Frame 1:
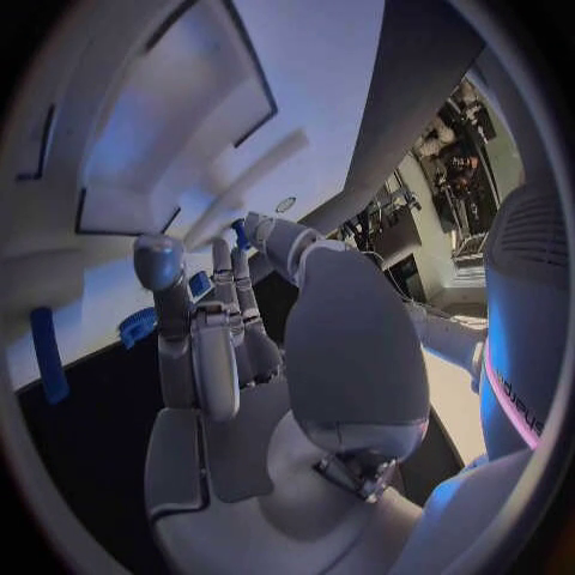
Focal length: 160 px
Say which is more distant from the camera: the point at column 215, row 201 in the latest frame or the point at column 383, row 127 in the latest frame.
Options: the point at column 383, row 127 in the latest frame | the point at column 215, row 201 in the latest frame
the point at column 383, row 127 in the latest frame
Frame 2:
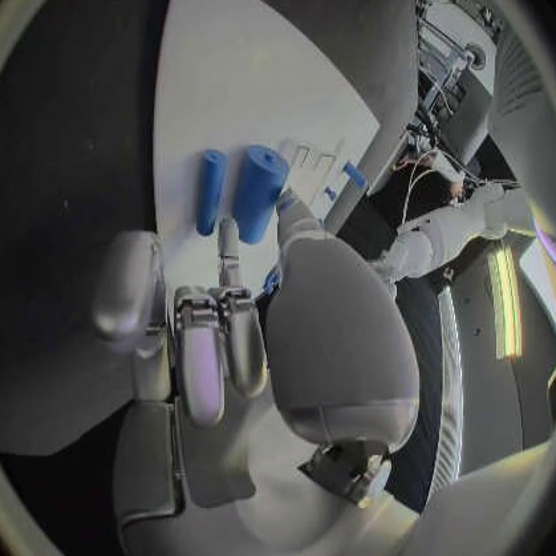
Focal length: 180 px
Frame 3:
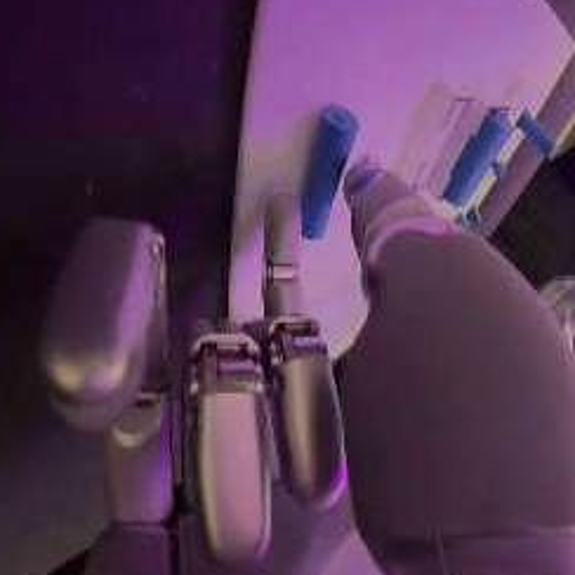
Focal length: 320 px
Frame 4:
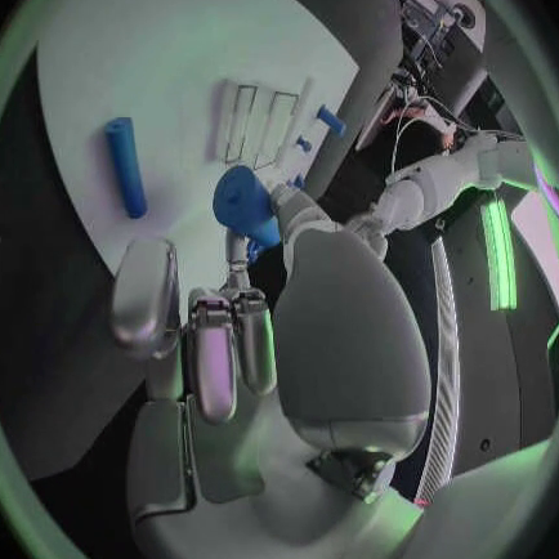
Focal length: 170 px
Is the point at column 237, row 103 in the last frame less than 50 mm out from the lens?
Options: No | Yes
No
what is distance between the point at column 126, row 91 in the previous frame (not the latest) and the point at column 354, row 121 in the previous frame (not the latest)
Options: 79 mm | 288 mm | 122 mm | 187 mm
79 mm
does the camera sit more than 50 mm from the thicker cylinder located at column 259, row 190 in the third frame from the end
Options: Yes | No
Yes
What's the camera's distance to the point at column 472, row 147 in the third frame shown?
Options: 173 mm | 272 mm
173 mm
